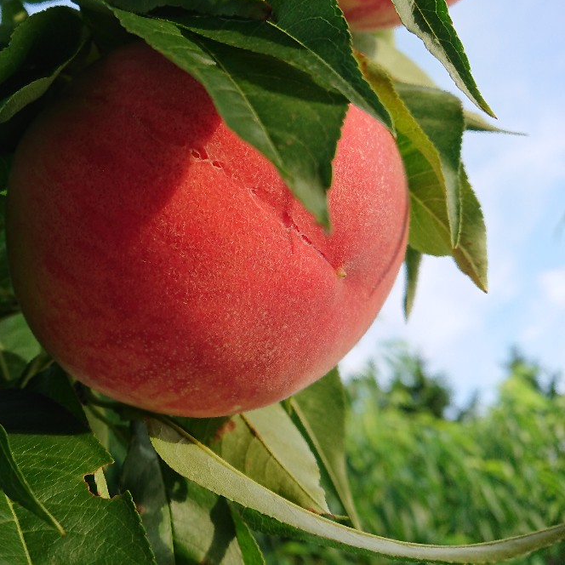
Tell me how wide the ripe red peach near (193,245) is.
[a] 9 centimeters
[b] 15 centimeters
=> a
